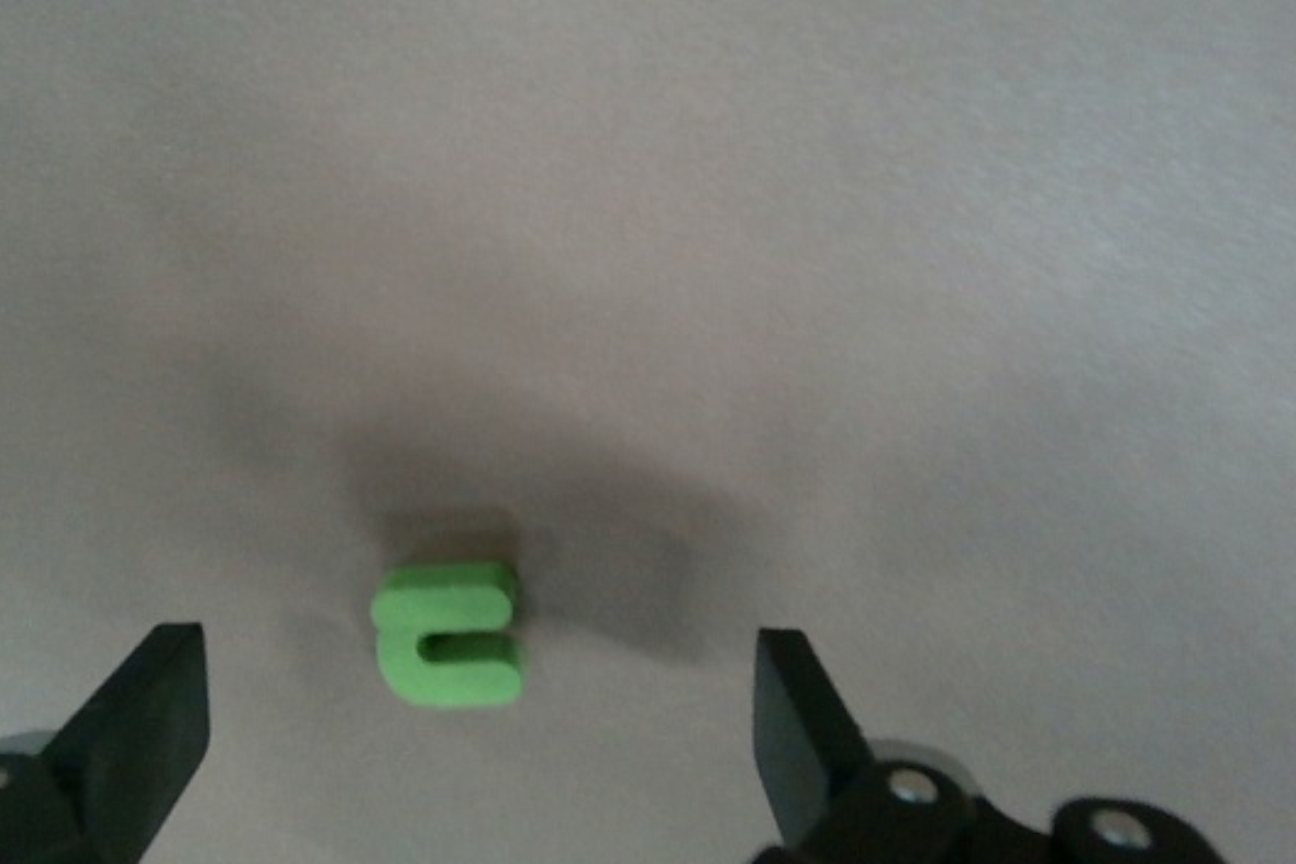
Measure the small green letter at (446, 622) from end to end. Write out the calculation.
Actual size ≈ 2.5 cm
Edge pixels: (446, 565), (446, 706)
Apparent size = 706 - 565 = 141 px
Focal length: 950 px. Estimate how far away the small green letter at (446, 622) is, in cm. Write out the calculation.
Depth = focal length * actual size / apparent size = 950 * 2.5 / 141 = 16.8 cm
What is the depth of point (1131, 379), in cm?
15.0
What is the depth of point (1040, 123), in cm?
14.1
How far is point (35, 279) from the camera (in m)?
0.157
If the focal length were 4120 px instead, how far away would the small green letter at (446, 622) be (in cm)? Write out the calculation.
Depth = focal length * actual size / apparent size = 4120 * 2.5 / 141 = 73.0 cm
